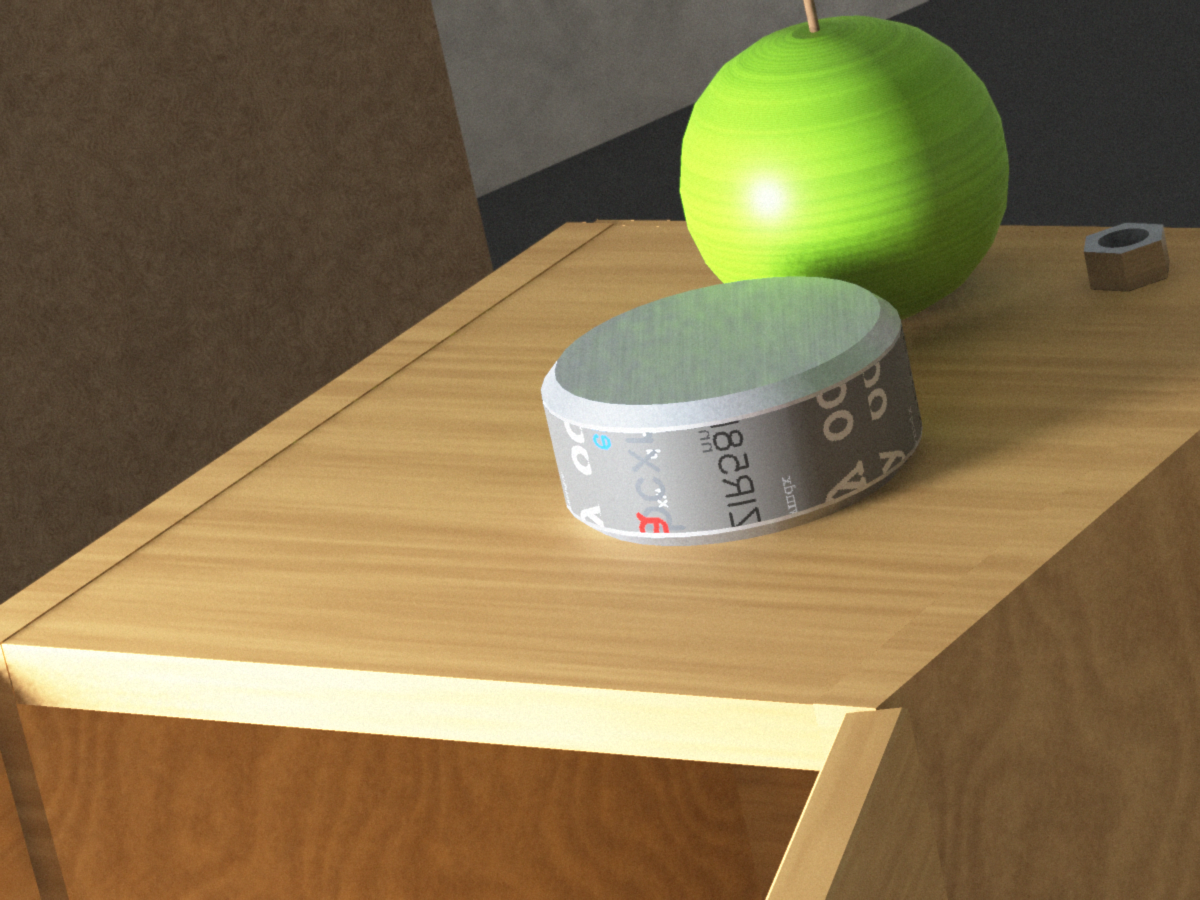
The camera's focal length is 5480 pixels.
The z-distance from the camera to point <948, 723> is 1.16 meters.
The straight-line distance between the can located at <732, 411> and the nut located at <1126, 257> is 0.15 meters.
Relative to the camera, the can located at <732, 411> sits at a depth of 1.23 meters.
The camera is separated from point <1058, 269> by 1.37 meters.
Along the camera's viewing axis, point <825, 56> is 1.33 meters out.
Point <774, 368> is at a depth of 1.24 meters.
